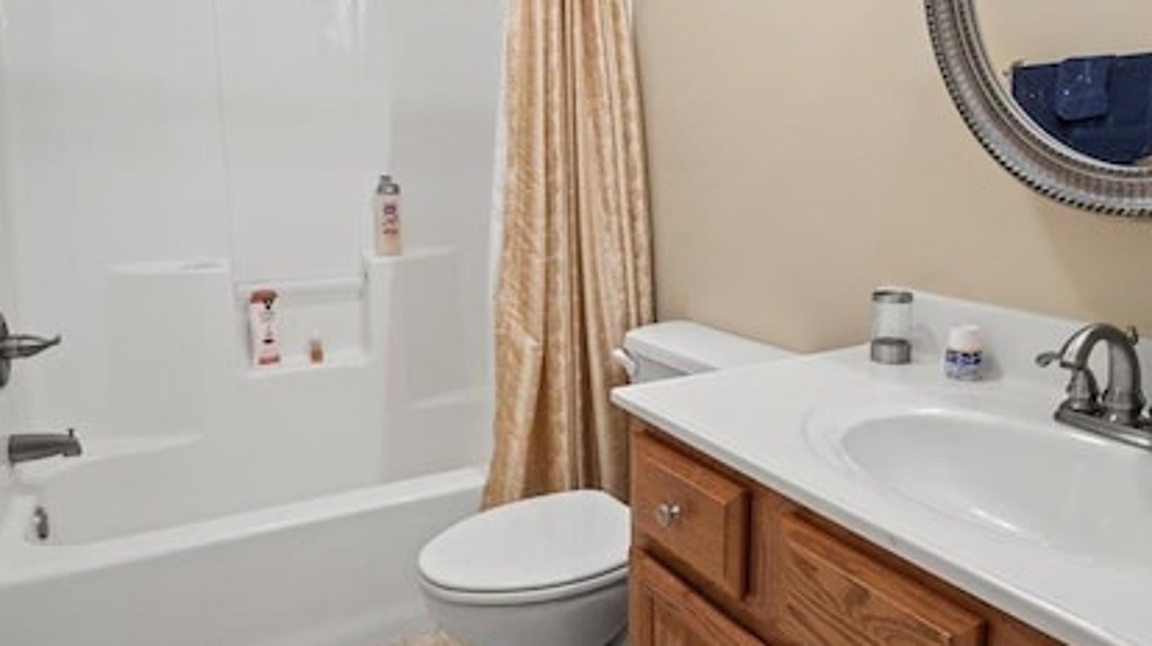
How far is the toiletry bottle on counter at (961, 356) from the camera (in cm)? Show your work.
Edges: (964, 324), (964, 381)
True span ≈ 8.7 cm
Apparent span = 381 - 324 = 57 px
Focal length ≈ 760 px
Distance from the camera = focal length · true span / apparent span = 760 · 8.7 / 57 = 116.0 cm
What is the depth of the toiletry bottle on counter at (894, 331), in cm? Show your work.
Edges: (893, 287), (891, 365)
True span ≈ 13.1 cm
Apparent span = √((893 - 891)² + (365 - 287)²) = 78 px
Distance from the camera = focal length · true span / apparent span = 760 · 13.1 / 78 = 127.6 cm
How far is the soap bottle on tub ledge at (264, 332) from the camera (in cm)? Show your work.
Edges: (262, 287), (265, 367)
True span ≈ 23.9 cm
Apparent span = √((265 - 262)² + (367 - 287)²) = 80 px
Distance from the camera = focal length · true span / apparent span = 760 · 23.9 / 80 = 227.1 cm
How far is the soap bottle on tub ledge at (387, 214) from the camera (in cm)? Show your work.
Edges: (388, 174), (387, 256)
True span ≈ 26.0 cm
Apparent span = √((388 - 387)² + (256 - 174)²) = 82 px
Distance from the camera = focal length · true span / apparent span = 760 · 26.0 / 82 = 241.0 cm
